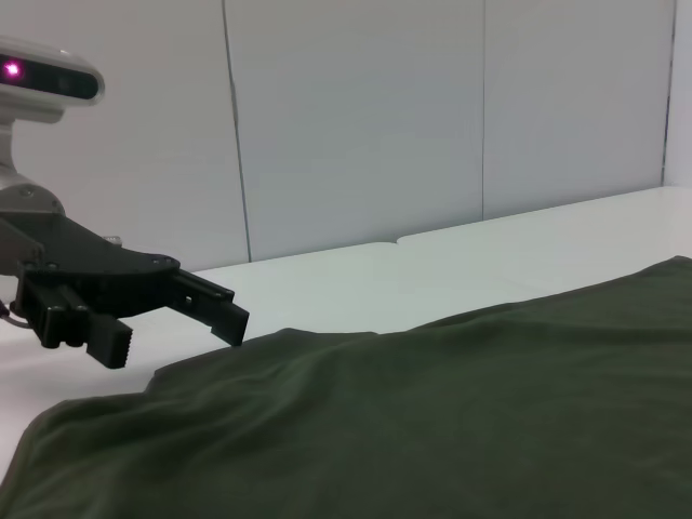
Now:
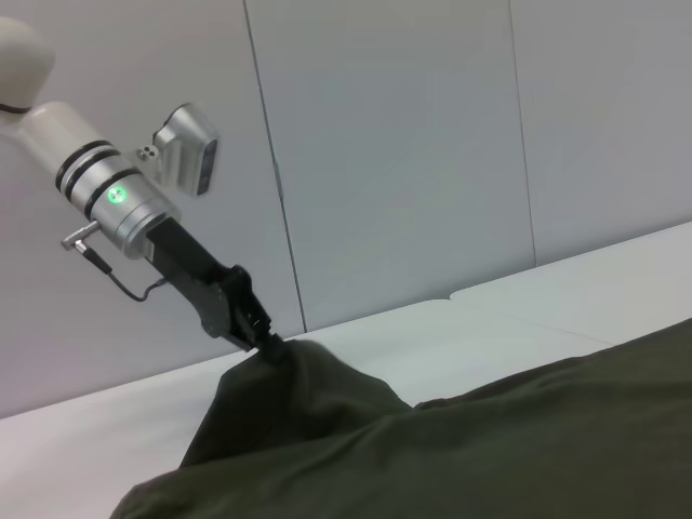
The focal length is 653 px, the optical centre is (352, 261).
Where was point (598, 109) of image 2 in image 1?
[560, 69]
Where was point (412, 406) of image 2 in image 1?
[350, 335]
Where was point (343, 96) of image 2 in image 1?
[309, 22]
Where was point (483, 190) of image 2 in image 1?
[440, 138]
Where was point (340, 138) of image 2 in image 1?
[301, 67]
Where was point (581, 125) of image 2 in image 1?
[542, 84]
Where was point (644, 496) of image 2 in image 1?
[563, 427]
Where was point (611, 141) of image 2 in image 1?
[569, 103]
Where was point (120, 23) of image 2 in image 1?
out of view
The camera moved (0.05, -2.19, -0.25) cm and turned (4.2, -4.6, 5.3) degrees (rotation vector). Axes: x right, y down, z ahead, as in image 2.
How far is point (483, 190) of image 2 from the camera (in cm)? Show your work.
Match in image 1: (440, 138)
Lens distortion: small
Corrected for the turn = (440, 138) rotated by (-4.2, 4.6, -5.3) degrees = (483, 176)
Disparity in y = 176 - 190 = -14 px
Pixels from centre = 176 - 261 = -85 px
Depth = (focal length × move down - pixels from centre × move ahead) / disparity = (653 × (-2.19) - (-85) × (-0.25)) / (-14) = (-1430.07 - 21.25) / (-14) = -1451.32 / (-14) = 103.7 cm
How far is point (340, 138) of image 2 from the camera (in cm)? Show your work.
Match in image 1: (301, 67)
Lens distortion: small
Corrected for the turn = (301, 67) rotated by (-4.2, 4.6, -5.3) degrees = (339, 122)
Disparity in y = 122 - 138 = -16 px
Pixels from centre = 122 - 261 = -139 px
Depth = (focal length × move down - pixels from centre × move ahead) / disparity = (653 × (-2.19) - (-139) × (-0.25)) / (-16) = (-1430.07 - 34.75) / (-16) = -1464.82 / (-16) = 91.6 cm
